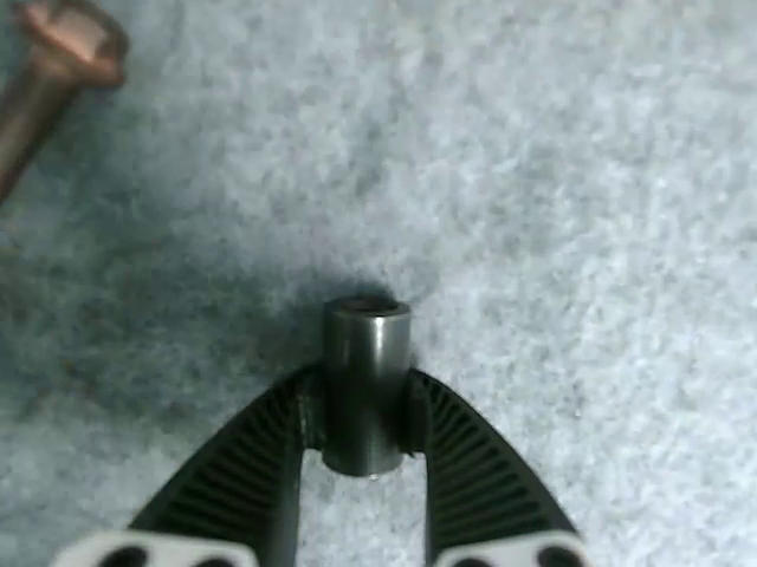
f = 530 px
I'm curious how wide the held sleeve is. 1.6 centimetres.
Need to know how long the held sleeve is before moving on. 3.7 centimetres.
